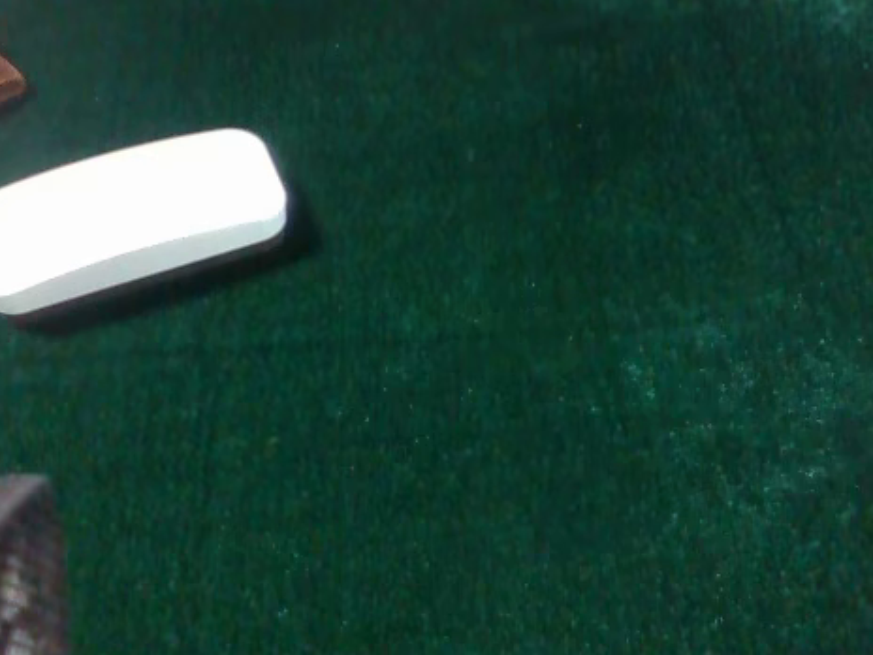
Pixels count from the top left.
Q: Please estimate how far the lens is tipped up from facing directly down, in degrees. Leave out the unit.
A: 38
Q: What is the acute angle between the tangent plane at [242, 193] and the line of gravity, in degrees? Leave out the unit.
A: 83
